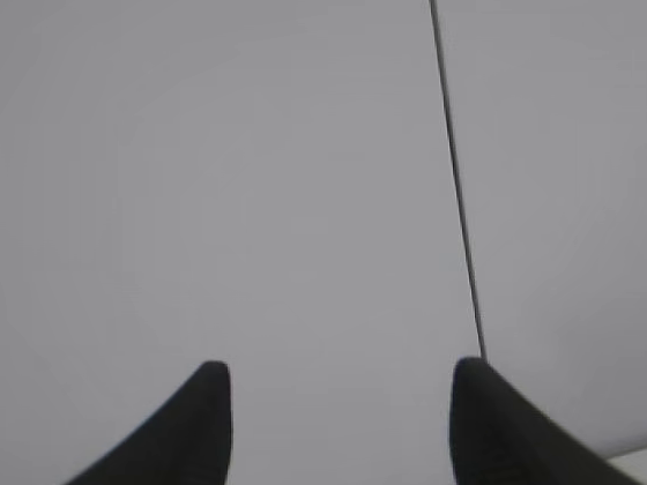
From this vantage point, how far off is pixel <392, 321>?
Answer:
39.1 centimeters.
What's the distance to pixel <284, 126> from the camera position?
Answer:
35.3 centimeters.
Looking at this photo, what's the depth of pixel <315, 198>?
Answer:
36.5 centimeters.
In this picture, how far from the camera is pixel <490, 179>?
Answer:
36.6 centimeters.
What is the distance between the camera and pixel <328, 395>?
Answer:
40.3 centimeters.
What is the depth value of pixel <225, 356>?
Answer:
39.0 centimeters.
